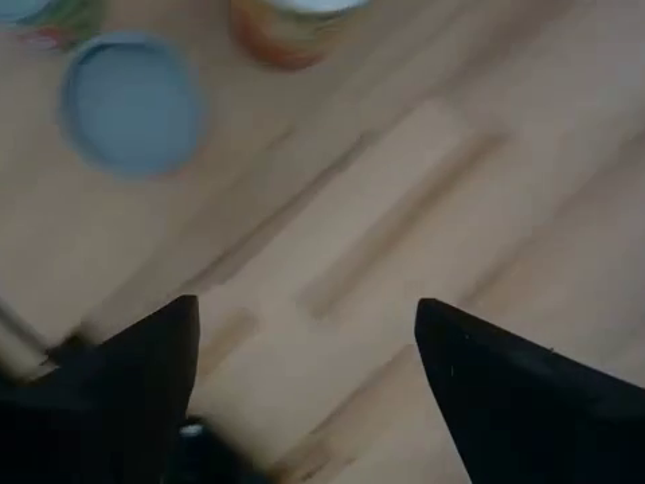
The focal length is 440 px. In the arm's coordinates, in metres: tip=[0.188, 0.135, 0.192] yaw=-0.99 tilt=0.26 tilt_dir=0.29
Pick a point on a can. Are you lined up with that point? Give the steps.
Can: at (288, 31)
Spot straight below the gripper: (271, 244)
Error right in the picture ≈ 0.001 m
Error up in the picture ≈ 0.103 m
Picture right, in the arm's axes = (cos(yaw), sin(yaw)) = (cos(-0.99), sin(-0.99)) = (0.549, -0.836)
Picture up, in the arm's axes = (-sin(yaw), cos(yaw)) = (0.836, 0.549)
Move = error right × picture right + error up × picture up = 0.001 × (0.549, -0.836) + 0.103 × (0.836, 0.549) = (0.087, 0.056) m
Goal = tip + move = (0.188, 0.135) + (0.087, 0.056) = (0.275, 0.191) m
Length of the move = √(0.087² + 0.056²) = 0.103 m
Lined up (within 0.02 m)? 0.103 ≥ 0.02, so no
